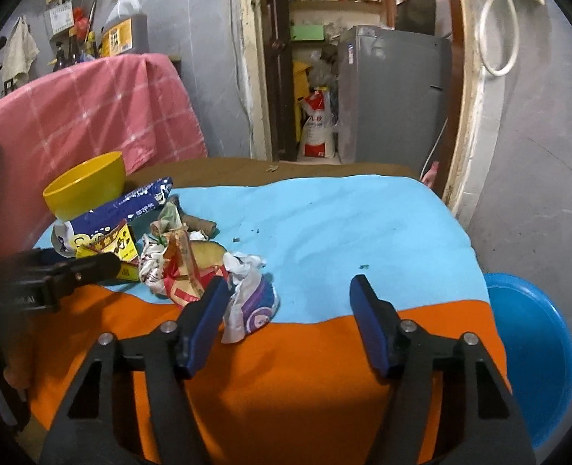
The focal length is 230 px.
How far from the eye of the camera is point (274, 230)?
188 millimetres

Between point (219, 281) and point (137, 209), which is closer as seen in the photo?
point (219, 281)

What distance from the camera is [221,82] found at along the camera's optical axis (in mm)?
565

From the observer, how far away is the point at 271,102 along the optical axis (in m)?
0.681

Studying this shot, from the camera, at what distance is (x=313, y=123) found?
1.429 meters

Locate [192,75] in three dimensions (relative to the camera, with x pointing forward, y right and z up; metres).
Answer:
(0.547, -0.291, 0.481)

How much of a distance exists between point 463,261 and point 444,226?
0.034 m

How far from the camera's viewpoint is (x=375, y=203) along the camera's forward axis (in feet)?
0.578

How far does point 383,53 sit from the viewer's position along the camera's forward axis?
2.256 ft

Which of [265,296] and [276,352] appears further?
[265,296]

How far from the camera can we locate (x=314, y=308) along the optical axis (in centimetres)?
12.2

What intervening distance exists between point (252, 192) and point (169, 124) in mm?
457

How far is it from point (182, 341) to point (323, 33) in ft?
6.089

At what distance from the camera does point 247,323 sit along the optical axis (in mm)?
113

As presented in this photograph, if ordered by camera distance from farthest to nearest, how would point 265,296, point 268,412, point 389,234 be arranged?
point 389,234, point 265,296, point 268,412

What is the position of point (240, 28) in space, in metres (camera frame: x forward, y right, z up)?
(0.452, -0.130, 0.576)

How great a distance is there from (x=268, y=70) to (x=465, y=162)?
2.425ft

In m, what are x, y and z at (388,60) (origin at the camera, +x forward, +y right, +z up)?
(0.704, 0.439, 0.724)

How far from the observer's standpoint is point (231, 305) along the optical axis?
0.362 ft

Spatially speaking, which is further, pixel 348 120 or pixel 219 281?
pixel 348 120

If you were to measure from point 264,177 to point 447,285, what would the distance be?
0.203 metres

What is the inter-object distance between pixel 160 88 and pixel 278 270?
0.563 metres

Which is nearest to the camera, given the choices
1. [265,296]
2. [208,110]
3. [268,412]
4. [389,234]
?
[268,412]
